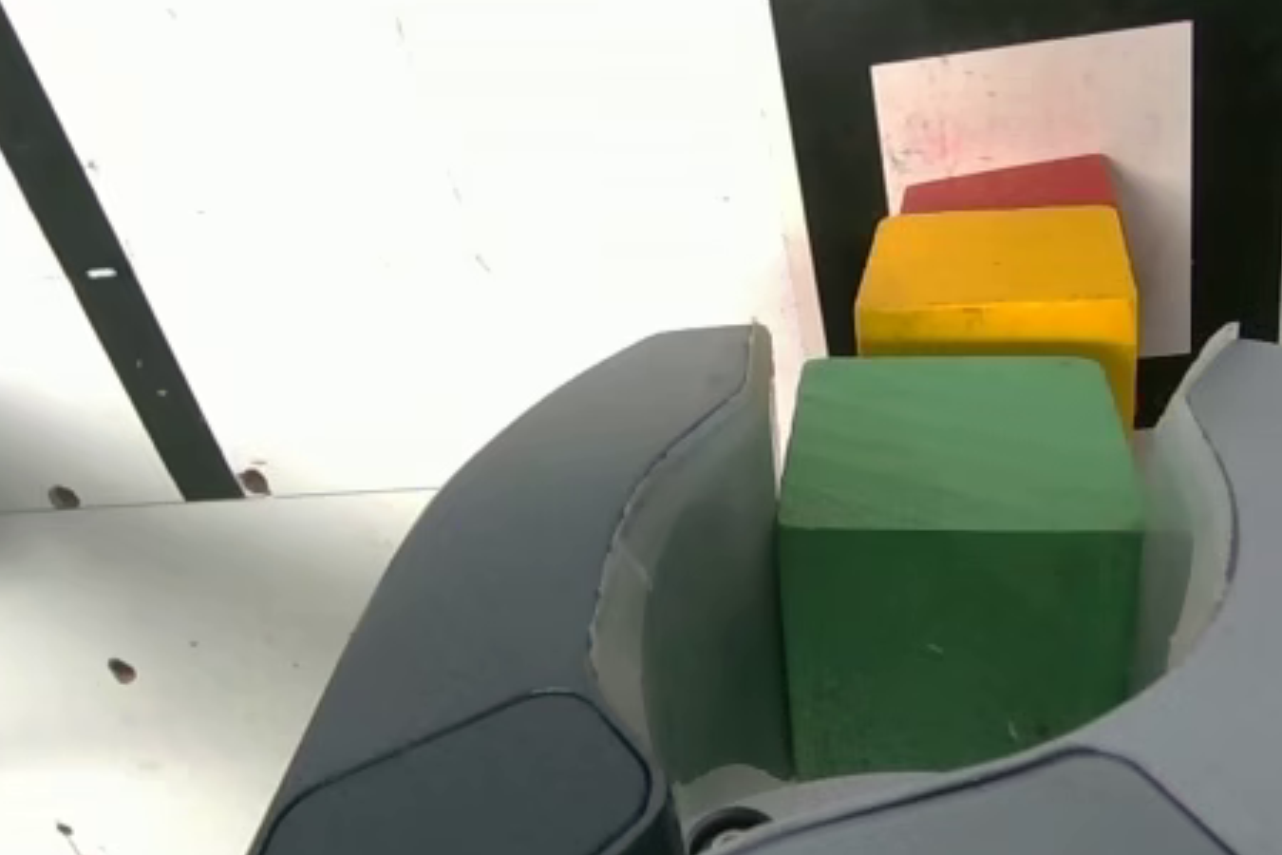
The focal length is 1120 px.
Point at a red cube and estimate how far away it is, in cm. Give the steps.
Pixel: (1009, 186)
Opposite edges: (906, 186), (1117, 180)
Size in pixels = √((1117 - 906)² + (186 - 180)²) = 211 px
Physical size ≈ 4.2 cm
Depth = focal length · physical size / size in pixels = 1120 · 4.2 / 211 = 22.3 cm
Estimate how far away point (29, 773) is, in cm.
39.2
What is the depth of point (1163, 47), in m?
0.21
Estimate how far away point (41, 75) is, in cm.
25.3
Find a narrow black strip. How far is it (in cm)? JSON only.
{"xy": [52, 200], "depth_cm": 27.0}
